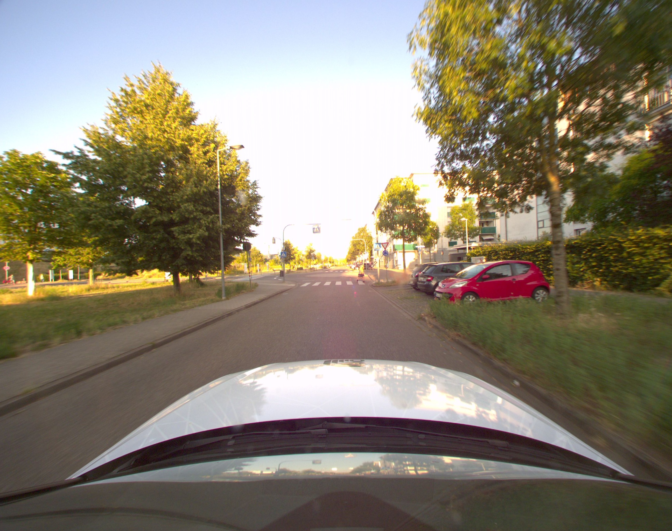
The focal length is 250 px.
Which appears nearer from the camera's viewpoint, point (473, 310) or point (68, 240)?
point (473, 310)

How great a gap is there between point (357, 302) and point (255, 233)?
8.09 m

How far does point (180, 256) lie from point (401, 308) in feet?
34.7

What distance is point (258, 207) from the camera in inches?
545

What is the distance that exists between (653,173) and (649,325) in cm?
1182

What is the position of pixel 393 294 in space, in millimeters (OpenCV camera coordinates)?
(2697, 1537, 12889)

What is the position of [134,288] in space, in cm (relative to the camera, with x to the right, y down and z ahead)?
(-1811, 217, 2212)

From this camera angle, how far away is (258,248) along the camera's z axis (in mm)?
63669

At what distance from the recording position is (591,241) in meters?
9.73

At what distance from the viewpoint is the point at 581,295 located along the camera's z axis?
22.8ft

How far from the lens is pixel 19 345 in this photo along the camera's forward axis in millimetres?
4625

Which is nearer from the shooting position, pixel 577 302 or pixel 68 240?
pixel 577 302

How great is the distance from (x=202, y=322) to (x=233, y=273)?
4426cm

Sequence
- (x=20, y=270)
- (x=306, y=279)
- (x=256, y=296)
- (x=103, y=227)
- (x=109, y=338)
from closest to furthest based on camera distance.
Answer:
1. (x=109, y=338)
2. (x=103, y=227)
3. (x=256, y=296)
4. (x=306, y=279)
5. (x=20, y=270)

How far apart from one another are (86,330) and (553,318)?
34.4 feet

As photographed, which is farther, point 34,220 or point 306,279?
point 306,279

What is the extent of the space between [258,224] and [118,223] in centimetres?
643

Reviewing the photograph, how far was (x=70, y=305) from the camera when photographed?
485 inches

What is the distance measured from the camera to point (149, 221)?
11328 mm

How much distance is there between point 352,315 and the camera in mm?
7689

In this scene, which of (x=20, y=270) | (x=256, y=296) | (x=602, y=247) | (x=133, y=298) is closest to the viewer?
(x=602, y=247)

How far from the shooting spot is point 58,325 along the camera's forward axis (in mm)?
7133

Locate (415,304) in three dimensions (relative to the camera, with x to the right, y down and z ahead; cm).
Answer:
(278, 149, 935)
